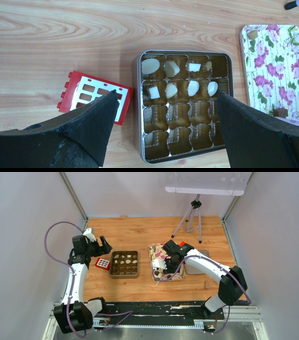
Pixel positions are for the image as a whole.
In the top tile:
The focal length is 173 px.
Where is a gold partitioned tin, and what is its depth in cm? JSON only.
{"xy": [140, 108], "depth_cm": 26.8}
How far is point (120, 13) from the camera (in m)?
0.318
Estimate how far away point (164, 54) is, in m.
0.291
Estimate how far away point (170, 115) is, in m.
0.322
